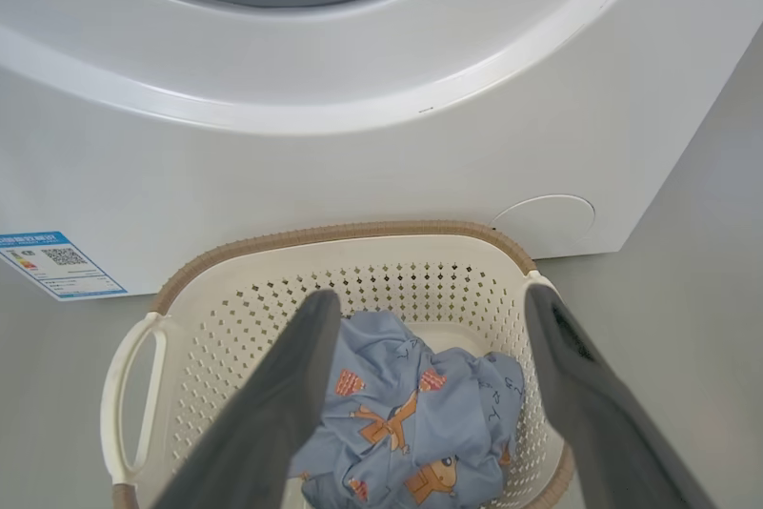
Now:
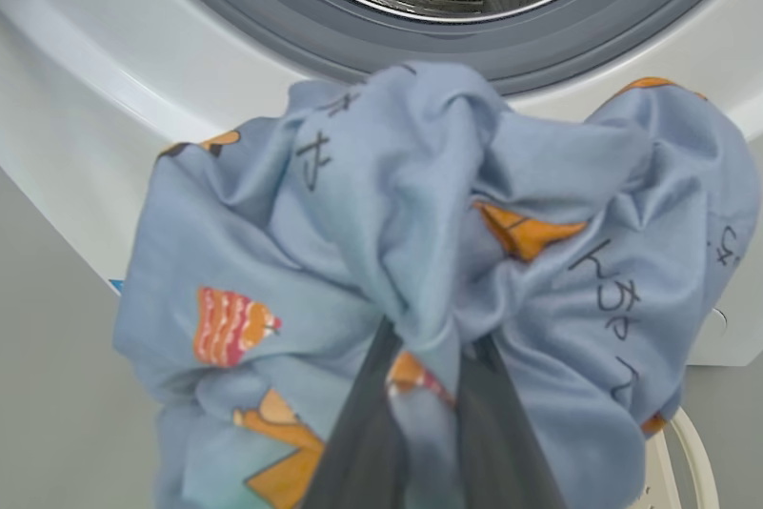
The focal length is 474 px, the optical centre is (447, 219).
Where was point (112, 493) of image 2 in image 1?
[29, 456]
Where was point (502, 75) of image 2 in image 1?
out of view
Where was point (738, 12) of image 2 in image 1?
out of view
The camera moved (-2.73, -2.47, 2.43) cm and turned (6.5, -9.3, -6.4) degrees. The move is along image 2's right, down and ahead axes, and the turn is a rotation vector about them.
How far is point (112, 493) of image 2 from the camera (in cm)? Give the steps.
Same point in image 1: (29, 456)
Lens distortion: too large to triangulate
Depth by eye ≈ 39.5 cm
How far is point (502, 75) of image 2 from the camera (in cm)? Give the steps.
Same point in image 1: out of view, so can't triangulate
Depth by eye ≈ 25.4 cm
